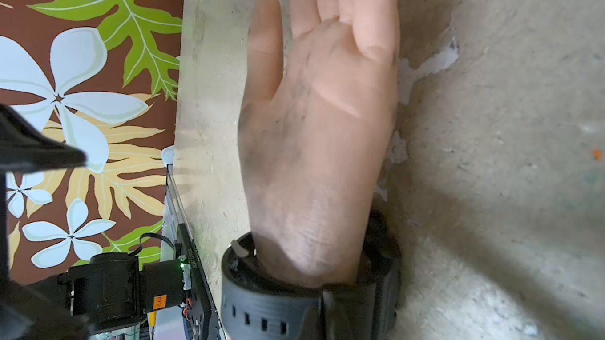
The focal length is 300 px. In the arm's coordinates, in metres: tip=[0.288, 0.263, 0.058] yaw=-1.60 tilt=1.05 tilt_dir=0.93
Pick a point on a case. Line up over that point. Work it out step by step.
Case: pixel (381, 278)
Spot straight below the gripper: (367, 307)
Gap right in the picture ≈ -0.001 m
Gap up in the picture ≈ 0.008 m
Picture right, in the arm's axes = (cos(yaw), sin(yaw)) = (cos(-1.60), sin(-1.60)) = (-0.029, -1.000)
Picture up, in the arm's axes = (-sin(yaw), cos(yaw)) = (1.000, -0.029)
Move = gap right × picture right + gap up × picture up = -0.001 × (-0.029, -1.000) + 0.008 × (1.000, -0.029) = (0.008, 0.001) m
Goal = tip + move = (0.288, 0.263) + (0.008, 0.001) = (0.296, 0.264) m
Distance to move = √(0.008² + 0.001²) = 0.008 m
Lined up before moving (within 0.02 m)? 0.008 < 0.02, so yes
